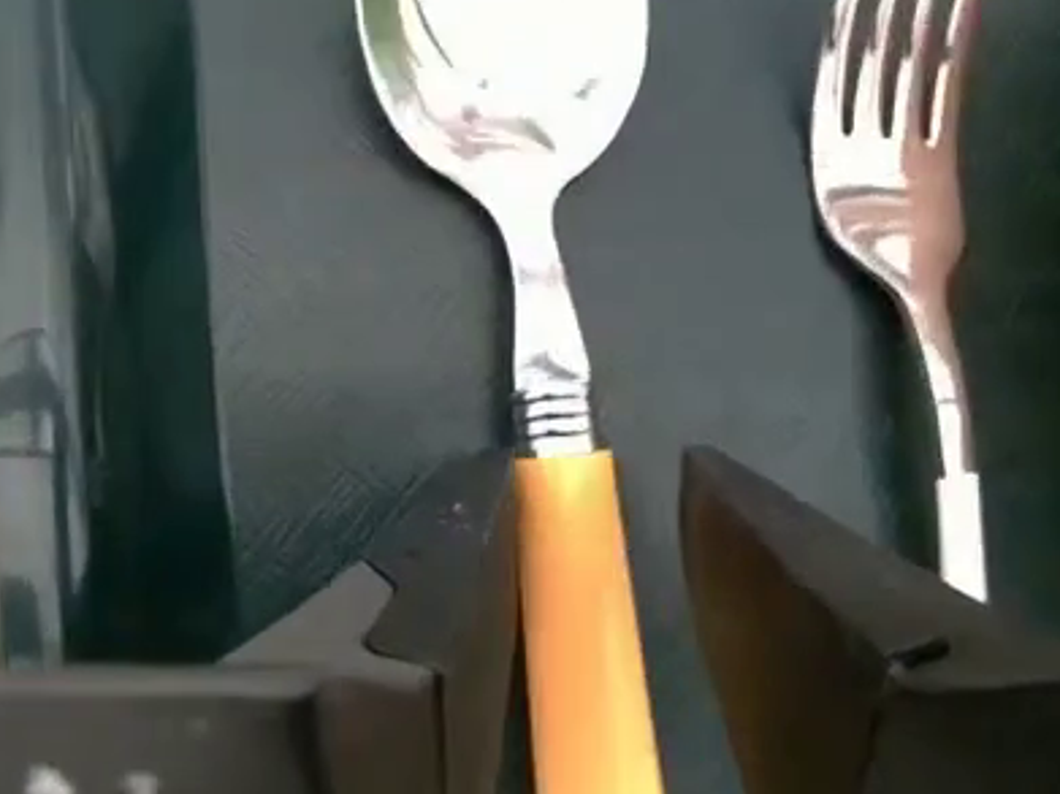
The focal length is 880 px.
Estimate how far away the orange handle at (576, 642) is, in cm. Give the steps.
True span ≈ 1.3 cm
Endpoints: (527, 647), (638, 638)
Span in pixels = √((638 - 527)² + (647 - 638)²) = 111 px
Depth = focal length · true span / span in pixels = 880 · 1.3 / 111 = 10.3 cm
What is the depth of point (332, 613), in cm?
6.6
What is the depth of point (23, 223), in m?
0.11
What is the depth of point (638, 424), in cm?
12.0
